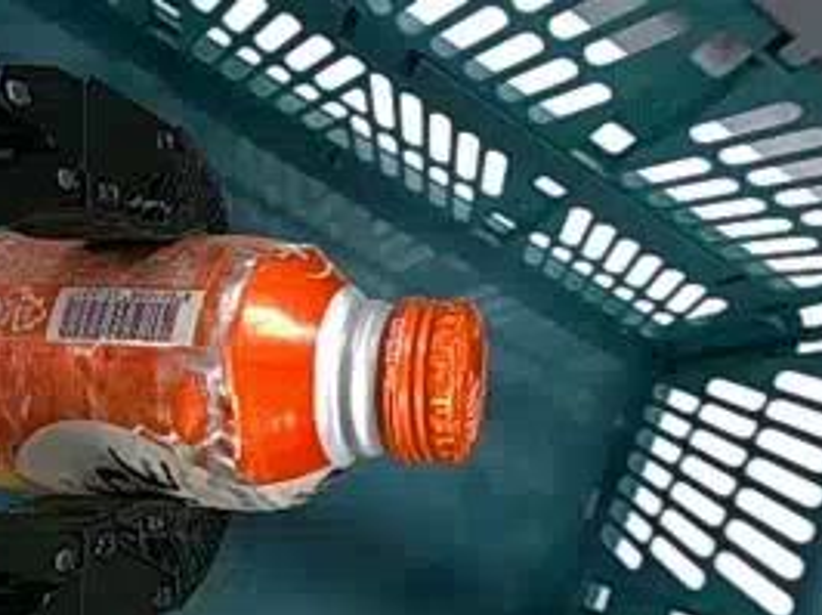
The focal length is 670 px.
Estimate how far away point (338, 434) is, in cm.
14.3
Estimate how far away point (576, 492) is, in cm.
35.9
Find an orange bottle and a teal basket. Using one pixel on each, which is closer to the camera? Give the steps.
Orange bottle: at (186, 369), depth ~ 13.5 cm
Teal basket: at (792, 366), depth ~ 28.5 cm
Comparison: 13.5 < 28.5
Closer to the camera: orange bottle
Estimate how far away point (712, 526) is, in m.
0.278
